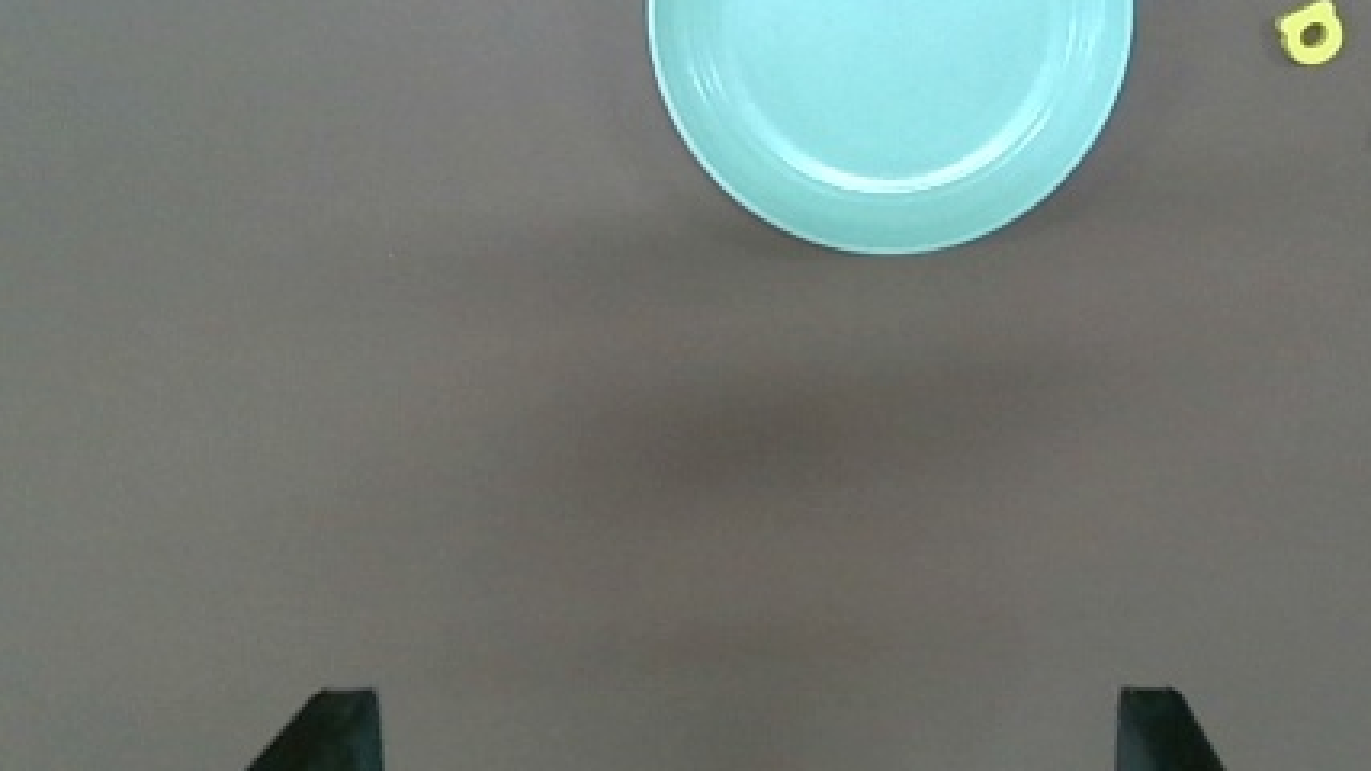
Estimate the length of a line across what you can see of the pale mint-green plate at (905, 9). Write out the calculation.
Actual span: about 19.7 cm
Opposite edges: (650, 9), (1131, 9)
Span in the image = 1131 - 650 = 481 px
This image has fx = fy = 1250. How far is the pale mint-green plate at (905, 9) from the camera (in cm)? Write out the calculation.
Distance = focal length * actual span / span in the image = 1250 * 19.7 / 481 = 51.2 cm
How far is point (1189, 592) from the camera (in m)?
0.596
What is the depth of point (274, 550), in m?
0.580
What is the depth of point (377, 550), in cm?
58.2
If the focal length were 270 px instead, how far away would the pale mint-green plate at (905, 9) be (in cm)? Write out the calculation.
Distance = focal length * actual span / span in the image = 270 * 19.7 / 481 = 11.1 cm
